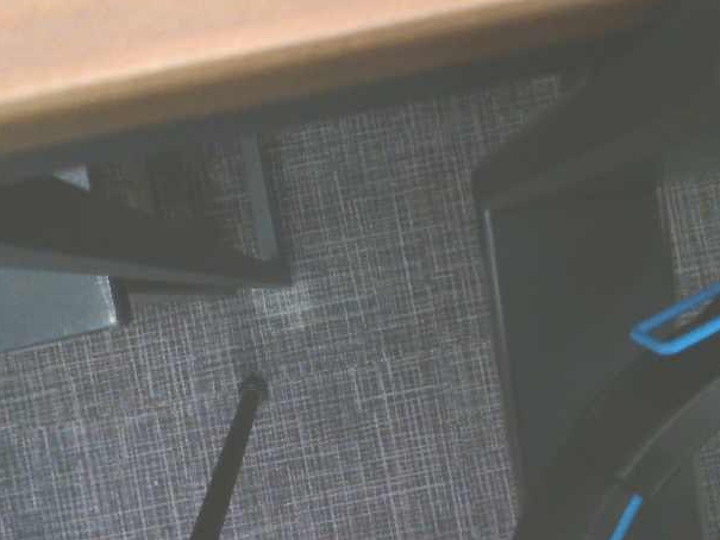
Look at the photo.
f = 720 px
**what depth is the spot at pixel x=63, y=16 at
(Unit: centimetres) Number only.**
9.5

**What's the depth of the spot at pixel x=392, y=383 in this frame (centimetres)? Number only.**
81.8

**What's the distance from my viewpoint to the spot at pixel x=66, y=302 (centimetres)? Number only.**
34.7

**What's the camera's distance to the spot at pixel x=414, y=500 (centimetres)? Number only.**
81.7

